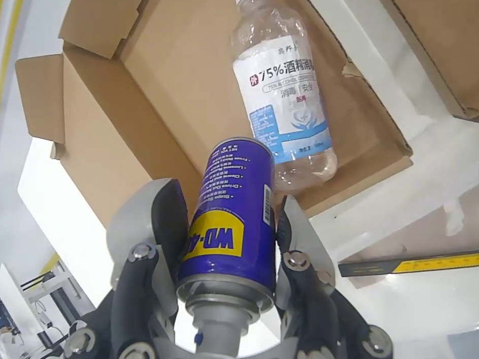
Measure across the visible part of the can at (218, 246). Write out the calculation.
Actual span ≈ 4.1 cm
Opposite edges: (186, 246), (274, 246)
Apparent span = 274 - 186 = 88 px
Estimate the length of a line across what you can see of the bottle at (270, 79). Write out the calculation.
Actual span ≈ 6.1 cm
Opposite edges: (238, 87), (315, 69)
Apparent span = √((315 - 238)² + (87 - 69)²) = 79 px
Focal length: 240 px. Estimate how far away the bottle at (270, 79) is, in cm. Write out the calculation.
Distance from the camera = focal length · actual span / apparent span = 240 · 6.1 / 79 = 18.5 cm
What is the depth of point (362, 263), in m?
0.254
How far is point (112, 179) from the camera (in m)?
0.359
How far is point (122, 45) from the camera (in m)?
0.312
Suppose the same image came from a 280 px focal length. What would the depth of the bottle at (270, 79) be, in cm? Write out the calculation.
Distance from the camera = focal length · actual span / apparent span = 280 · 6.1 / 79 = 21.6 cm
